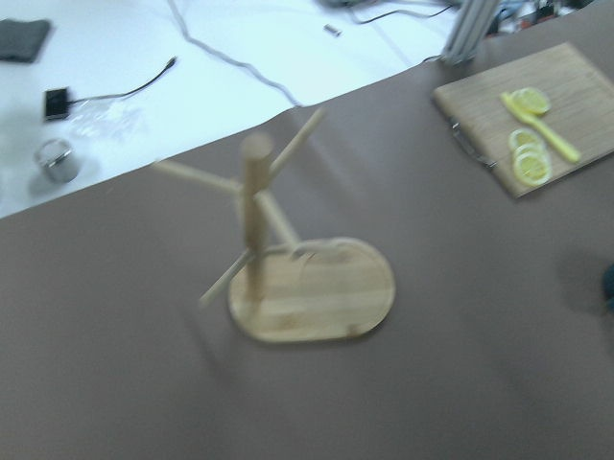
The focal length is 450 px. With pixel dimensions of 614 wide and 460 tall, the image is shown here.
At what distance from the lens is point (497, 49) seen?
0.842 m

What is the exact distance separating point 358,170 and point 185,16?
599 millimetres

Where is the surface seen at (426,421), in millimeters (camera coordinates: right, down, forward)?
(143, 228, 537)

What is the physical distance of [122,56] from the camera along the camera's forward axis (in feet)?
2.967

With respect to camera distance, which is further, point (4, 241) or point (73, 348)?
point (4, 241)

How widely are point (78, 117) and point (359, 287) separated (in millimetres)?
595

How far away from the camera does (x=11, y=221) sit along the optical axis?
0.573m

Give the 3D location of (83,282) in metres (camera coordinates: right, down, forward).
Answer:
(-0.275, 0.061, 0.548)

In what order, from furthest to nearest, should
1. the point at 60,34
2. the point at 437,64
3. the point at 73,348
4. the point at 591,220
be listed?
1. the point at 60,34
2. the point at 437,64
3. the point at 591,220
4. the point at 73,348

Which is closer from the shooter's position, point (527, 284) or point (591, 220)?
point (527, 284)

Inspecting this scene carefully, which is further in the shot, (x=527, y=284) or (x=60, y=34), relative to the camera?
(x=60, y=34)

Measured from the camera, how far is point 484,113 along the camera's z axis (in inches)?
28.88

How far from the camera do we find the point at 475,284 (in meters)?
0.632

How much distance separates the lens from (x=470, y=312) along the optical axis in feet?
1.992

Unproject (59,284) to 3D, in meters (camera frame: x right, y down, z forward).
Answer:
(-0.302, 0.063, 0.541)

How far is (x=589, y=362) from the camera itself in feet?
1.987

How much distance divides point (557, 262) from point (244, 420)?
515 mm

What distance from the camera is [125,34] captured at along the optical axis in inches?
37.00

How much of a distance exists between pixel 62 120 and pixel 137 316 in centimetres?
45.7

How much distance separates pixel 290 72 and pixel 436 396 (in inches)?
28.51

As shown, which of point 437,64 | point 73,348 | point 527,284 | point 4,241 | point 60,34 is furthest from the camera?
point 60,34

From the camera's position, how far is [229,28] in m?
1.008

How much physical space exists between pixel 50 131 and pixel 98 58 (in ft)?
0.677
